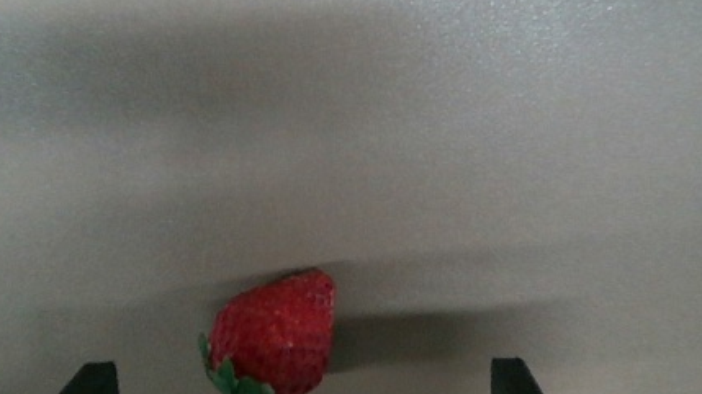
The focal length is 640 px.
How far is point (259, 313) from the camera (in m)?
0.159
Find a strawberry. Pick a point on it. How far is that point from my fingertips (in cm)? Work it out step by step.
Where the fingertips would meet: at (306, 370), depth ≈ 16.4 cm
Strawberry: at (272, 339), depth ≈ 15.6 cm
Forward = object depth - fingertip depth = 15.6 - 16.4 = -0.8 cm
Right of the fingertips ≈ -0.8 cm
Down from the fingertips ≈ -1.0 cm
Straight-line distance = √(forward² + right² + down²) = √((-0.8)² + (-0.8)² + (-1.0)²) = 1.5 cm
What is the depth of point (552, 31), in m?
0.156
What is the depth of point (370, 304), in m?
0.172
